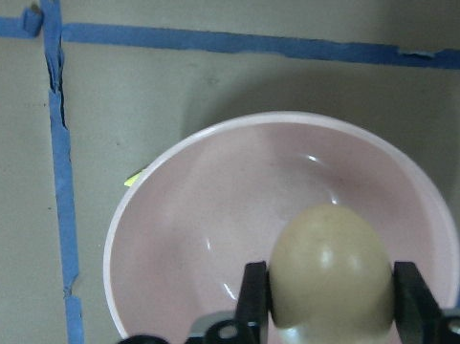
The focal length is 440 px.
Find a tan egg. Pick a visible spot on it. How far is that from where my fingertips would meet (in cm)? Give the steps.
Where the fingertips would meet: at (329, 290), depth ≈ 16.0 cm
Tan egg: at (331, 279), depth ≈ 13.3 cm
Ahead = object depth - fingertip depth = 13.3 - 16.0 = -2.7 cm
Right of the fingertips ≈ -0.1 cm
Down from the fingertips ≈ -1.3 cm
Distance = √(ahead² + right² + down²) = √((-2.7)² + (-0.1)² + (-1.3)²) = 3.0 cm
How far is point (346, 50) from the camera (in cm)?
24.3
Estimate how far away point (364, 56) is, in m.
0.244
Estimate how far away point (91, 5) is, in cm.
24.1
